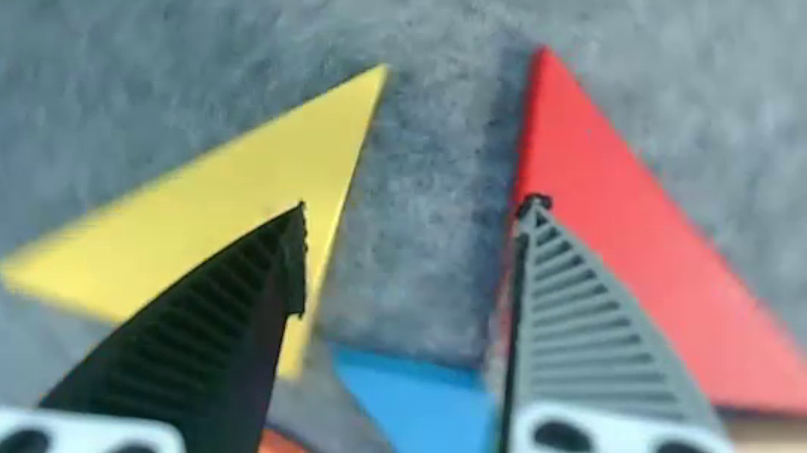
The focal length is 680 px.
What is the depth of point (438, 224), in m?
0.142
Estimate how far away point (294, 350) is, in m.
0.146
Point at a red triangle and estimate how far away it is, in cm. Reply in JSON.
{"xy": [612, 221], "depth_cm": 12.9}
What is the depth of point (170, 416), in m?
0.083
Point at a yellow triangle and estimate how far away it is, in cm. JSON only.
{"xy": [209, 204], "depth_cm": 13.9}
